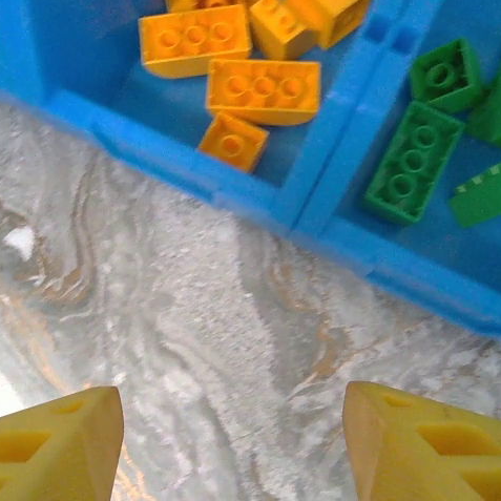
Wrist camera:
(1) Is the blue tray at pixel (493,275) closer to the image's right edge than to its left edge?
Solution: yes
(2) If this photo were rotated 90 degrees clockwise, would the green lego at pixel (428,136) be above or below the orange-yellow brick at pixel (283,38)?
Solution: below
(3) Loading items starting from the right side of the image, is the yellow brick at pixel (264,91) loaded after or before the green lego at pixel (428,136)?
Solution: after
